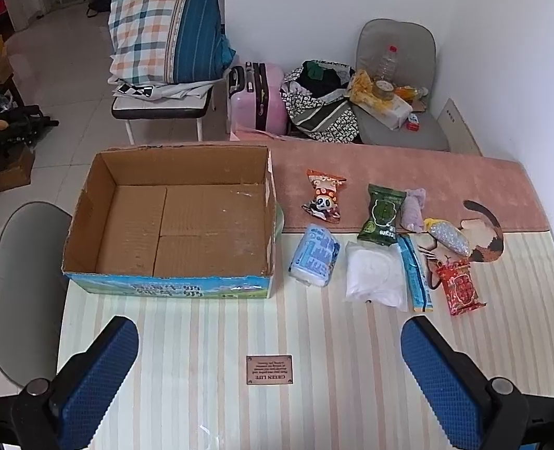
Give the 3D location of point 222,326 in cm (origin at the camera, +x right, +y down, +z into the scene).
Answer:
(-9.1, 16.9, 50.8)

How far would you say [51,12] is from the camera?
2.83 m

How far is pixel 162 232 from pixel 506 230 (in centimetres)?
80.2

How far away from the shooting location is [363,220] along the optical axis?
63.6cm

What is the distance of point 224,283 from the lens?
0.45 metres

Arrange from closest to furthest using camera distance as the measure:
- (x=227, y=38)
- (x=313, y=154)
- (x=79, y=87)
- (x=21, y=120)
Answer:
(x=313, y=154)
(x=227, y=38)
(x=21, y=120)
(x=79, y=87)

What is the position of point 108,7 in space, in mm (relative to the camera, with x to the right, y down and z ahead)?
(-1903, -2484, 2639)

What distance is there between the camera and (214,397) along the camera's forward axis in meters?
0.45

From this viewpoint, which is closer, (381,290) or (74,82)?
(381,290)

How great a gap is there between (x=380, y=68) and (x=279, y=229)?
1070 mm

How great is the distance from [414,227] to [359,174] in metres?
0.18

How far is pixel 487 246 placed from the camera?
2.065 feet

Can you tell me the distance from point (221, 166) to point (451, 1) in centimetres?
124.3

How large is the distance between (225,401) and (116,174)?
48.0cm

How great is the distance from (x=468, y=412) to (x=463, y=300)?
56.6cm

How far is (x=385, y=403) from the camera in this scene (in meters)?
0.46

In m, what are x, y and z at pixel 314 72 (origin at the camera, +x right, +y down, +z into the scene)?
(0.169, -0.667, 1.284)

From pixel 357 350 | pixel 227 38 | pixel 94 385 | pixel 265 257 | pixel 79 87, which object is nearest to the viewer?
pixel 94 385

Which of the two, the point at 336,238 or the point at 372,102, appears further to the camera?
the point at 372,102

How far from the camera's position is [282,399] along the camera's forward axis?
45.6 centimetres

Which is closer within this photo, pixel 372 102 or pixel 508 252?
pixel 508 252

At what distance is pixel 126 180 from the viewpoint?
0.61 m

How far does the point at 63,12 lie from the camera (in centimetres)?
279.1
